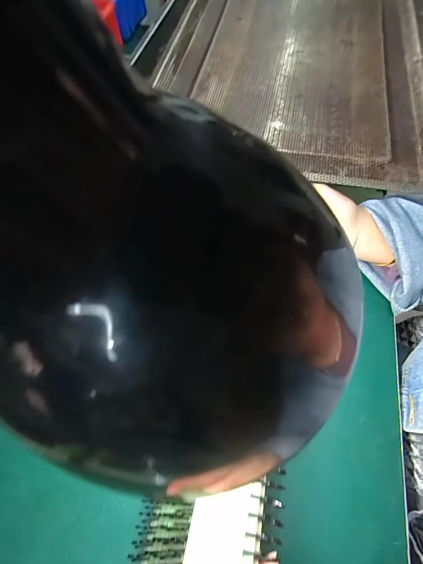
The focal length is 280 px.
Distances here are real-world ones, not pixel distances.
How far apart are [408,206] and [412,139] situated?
0.428 ft

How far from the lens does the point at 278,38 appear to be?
0.50 m

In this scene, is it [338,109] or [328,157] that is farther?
[338,109]

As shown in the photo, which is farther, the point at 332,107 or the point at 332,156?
the point at 332,107

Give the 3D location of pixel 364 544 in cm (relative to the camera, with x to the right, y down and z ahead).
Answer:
(13.0, 22.2, 19.7)

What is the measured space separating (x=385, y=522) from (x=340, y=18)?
29.41 inches

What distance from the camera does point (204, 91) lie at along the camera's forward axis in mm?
429

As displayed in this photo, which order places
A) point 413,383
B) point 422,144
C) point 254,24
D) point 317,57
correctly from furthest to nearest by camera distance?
point 254,24
point 317,57
point 422,144
point 413,383

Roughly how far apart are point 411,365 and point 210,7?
69.8 centimetres

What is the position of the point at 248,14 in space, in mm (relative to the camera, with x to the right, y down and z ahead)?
(75, -466, 541)

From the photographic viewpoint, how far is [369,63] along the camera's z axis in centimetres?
44.5

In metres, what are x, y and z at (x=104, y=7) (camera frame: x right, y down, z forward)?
(-0.173, -0.464, 0.559)

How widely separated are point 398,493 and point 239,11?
74.7 centimetres

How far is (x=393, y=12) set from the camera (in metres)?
0.56

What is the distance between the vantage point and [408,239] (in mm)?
263

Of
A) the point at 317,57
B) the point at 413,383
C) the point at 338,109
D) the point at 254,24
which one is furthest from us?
the point at 254,24

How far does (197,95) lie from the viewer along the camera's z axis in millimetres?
428

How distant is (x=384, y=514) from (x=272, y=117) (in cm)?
46.6

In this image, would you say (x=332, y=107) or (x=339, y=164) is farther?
(x=332, y=107)

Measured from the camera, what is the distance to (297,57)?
1.524 ft

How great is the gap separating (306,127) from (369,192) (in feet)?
0.43

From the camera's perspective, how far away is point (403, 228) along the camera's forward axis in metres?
0.27

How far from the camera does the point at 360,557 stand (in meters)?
0.19
